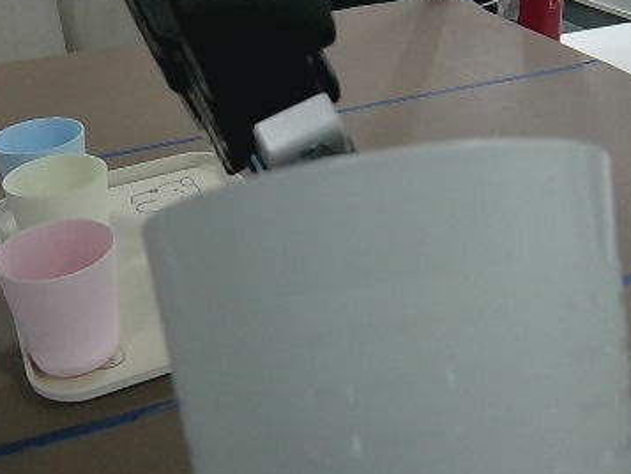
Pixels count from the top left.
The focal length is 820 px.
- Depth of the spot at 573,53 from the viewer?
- 103 cm
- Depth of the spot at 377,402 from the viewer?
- 15 cm
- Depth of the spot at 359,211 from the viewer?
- 14 cm
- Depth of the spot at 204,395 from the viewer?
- 16 cm
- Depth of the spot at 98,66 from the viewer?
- 110 cm
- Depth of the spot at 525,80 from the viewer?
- 96 cm
